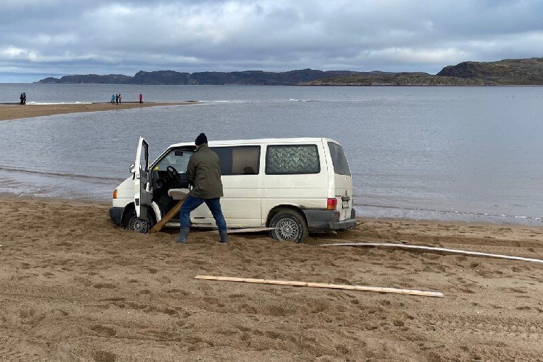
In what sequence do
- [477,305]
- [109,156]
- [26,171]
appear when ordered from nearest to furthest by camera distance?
[477,305], [26,171], [109,156]

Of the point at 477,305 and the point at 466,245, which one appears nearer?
the point at 477,305

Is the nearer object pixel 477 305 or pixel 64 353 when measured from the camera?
pixel 64 353

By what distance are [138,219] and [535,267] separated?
6.74 metres

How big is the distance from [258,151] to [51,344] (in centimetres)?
562

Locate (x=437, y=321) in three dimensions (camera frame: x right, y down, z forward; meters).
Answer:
(1.79, 1.51, 6.30)

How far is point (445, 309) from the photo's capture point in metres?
6.68

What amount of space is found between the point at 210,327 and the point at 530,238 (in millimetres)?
7758

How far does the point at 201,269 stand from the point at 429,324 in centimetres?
330

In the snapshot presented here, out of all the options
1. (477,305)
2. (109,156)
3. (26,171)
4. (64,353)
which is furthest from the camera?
(109,156)

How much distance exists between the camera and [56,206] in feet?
46.6

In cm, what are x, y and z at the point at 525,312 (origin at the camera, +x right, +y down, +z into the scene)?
(289, 149, 664)

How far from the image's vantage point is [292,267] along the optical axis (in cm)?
836

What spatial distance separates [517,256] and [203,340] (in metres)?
6.09

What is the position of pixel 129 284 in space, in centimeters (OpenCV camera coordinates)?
(-179, 130, 734)

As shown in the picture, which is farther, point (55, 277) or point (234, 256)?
point (234, 256)

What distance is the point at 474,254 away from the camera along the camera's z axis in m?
9.54

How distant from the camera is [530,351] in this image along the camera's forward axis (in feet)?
18.2

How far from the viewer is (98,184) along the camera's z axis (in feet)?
64.0

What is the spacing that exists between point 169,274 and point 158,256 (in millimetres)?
1057

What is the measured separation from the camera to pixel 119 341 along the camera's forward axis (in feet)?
18.3

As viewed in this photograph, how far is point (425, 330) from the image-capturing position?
236 inches

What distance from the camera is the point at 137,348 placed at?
5.42m
